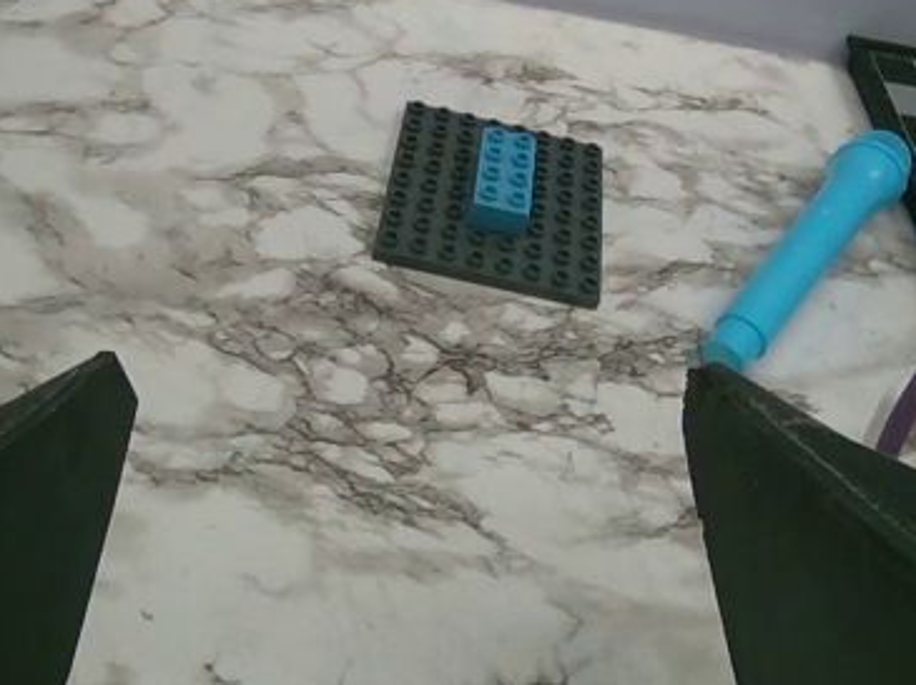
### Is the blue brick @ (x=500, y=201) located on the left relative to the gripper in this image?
No

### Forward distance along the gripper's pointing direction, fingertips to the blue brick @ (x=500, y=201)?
About 11.5 inches along the axis.

